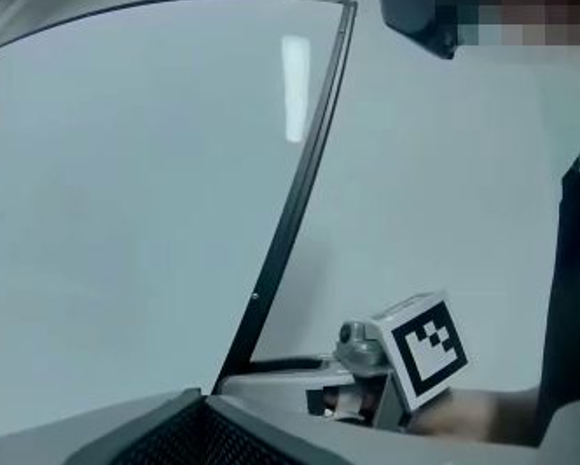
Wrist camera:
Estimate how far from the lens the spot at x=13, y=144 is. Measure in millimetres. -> 303 millimeters
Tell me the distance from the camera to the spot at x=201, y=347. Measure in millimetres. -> 223 millimeters
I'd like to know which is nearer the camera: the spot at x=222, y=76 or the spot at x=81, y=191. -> the spot at x=81, y=191
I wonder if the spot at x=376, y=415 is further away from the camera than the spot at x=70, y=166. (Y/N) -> N
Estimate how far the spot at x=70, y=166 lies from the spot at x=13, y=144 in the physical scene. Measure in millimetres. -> 201 millimeters
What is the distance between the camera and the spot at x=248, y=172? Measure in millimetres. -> 283 millimeters
